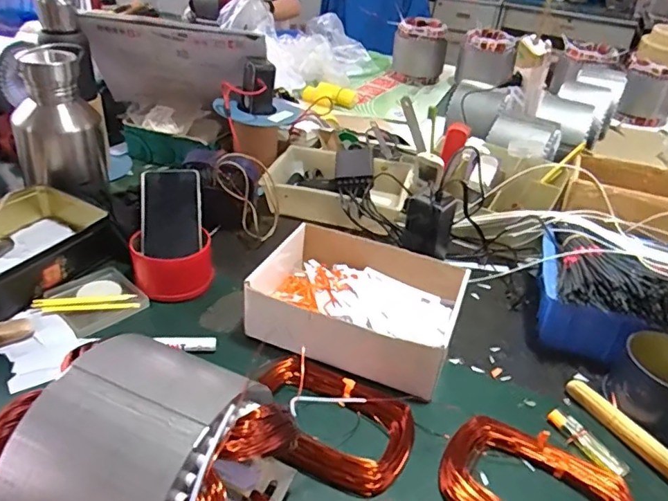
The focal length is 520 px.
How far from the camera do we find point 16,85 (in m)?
1.094

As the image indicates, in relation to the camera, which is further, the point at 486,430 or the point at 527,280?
the point at 527,280

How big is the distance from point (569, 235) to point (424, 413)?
1.147 ft

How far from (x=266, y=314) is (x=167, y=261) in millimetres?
158

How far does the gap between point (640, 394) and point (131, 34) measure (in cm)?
95.3

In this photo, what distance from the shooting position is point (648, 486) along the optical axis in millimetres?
518

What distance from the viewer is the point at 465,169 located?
0.927 meters

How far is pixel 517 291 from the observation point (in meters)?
0.775

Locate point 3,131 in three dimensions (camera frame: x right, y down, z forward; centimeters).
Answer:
(-67.3, -24.2, 106.1)

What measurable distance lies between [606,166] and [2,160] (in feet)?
3.589

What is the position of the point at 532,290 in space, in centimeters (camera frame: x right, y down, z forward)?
(29.6, 6.0, 77.2)

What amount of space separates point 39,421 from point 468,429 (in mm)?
402

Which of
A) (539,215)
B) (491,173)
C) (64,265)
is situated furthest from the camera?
(491,173)

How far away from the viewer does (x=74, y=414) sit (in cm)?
29.9

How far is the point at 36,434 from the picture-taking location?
0.296 meters

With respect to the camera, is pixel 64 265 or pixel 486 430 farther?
pixel 64 265

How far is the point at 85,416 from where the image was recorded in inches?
11.74

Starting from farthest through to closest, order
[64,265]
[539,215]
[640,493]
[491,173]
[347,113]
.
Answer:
[347,113]
[491,173]
[539,215]
[64,265]
[640,493]

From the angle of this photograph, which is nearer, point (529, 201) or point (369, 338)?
point (369, 338)

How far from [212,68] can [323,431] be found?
694 mm

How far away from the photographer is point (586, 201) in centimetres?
78.3

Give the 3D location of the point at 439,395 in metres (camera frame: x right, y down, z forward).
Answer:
(0.123, 0.168, 0.601)

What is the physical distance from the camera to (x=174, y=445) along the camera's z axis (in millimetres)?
288
